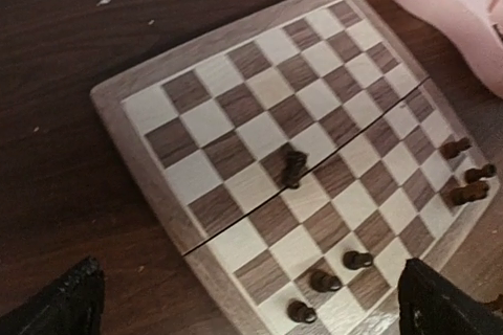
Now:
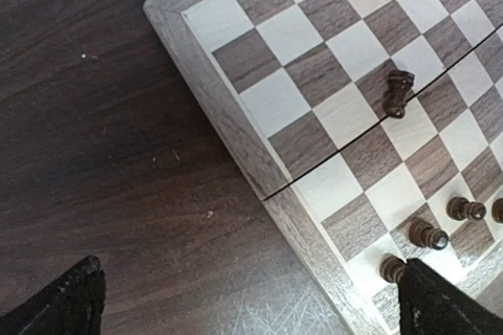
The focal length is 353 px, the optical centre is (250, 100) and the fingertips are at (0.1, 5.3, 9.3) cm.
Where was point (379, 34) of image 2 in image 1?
[281, 121]
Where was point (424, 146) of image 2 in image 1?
[319, 210]
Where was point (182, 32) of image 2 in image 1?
[121, 117]
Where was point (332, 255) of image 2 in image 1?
[244, 300]
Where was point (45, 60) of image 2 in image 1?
[2, 129]
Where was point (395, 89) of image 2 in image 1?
[291, 166]
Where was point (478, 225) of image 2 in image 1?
[373, 274]
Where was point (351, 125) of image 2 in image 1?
[256, 194]
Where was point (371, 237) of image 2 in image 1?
[277, 284]
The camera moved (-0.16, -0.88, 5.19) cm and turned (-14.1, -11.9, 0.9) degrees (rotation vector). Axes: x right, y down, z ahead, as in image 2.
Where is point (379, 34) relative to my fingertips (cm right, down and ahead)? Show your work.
Match in image 1: (281, 121)
Lens distortion: too large to triangulate
Estimated depth ≈ 21.1 cm
Right of the camera ≈ 8.2 cm
Down from the camera ≈ -4.2 cm
From the fingertips = (right, down, depth) - fingertips = (8.2, -4.2, 21.1) - (0.1, 5.3, 9.3) = (8.1, -9.5, 11.8) cm
Would closing now pinch that exact spot? no
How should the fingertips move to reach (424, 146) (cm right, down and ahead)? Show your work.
Match in image 1: (319, 210)
Lens distortion: too large to triangulate
Estimated depth ≈ 19.7 cm
Right of the camera ≈ 10.7 cm
Down from the camera ≈ 2.8 cm
From the fingertips = (right, down, depth) - fingertips = (10.7, 2.8, 19.7) - (0.1, 5.3, 9.3) = (10.6, -2.5, 10.4) cm
Would closing now pinch that exact spot? no
